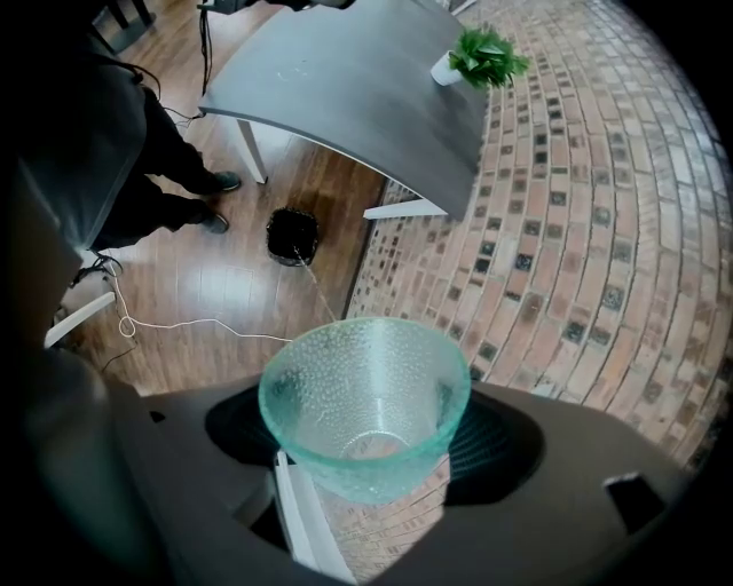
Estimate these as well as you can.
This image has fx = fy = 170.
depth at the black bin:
93.9 centimetres.
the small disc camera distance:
Not in this picture.
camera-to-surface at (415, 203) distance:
70.4 centimetres.
